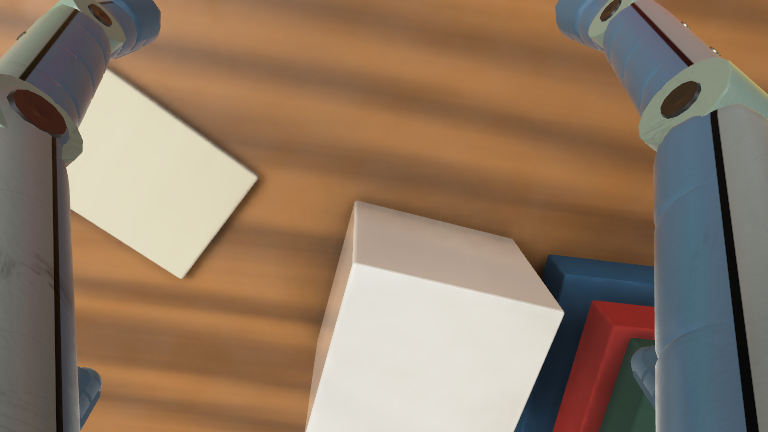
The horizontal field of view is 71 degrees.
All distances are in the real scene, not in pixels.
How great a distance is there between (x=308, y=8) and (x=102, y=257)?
0.688 feet

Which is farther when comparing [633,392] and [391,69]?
[391,69]

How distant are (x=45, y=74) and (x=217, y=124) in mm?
262

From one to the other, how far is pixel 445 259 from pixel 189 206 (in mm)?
166

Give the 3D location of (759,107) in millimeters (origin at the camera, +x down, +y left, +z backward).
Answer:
(-13, -46, -66)

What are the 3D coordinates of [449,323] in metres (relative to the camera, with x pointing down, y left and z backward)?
(0.054, -0.033, -0.269)

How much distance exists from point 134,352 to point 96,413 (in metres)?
0.062

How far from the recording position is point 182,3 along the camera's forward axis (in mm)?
308

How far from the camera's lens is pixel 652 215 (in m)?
0.363

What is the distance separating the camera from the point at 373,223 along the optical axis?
0.316m

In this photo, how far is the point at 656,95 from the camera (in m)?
0.077

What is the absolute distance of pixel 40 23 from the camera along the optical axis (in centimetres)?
9.1

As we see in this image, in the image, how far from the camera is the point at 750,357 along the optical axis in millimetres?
44

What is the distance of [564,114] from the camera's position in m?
0.338

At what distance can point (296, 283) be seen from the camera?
36.9 centimetres

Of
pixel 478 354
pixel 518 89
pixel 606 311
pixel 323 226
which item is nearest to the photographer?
pixel 478 354

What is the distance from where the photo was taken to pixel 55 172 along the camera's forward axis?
64 millimetres

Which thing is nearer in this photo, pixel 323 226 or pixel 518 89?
pixel 518 89

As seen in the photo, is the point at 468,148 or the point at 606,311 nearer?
the point at 606,311

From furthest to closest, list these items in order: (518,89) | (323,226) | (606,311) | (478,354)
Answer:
(323,226) → (518,89) → (606,311) → (478,354)

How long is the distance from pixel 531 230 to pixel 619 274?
6.2 centimetres

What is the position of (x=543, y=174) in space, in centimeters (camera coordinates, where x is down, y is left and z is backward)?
(-2.7, -10.3, -35.0)

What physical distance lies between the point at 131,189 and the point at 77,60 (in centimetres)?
27.2
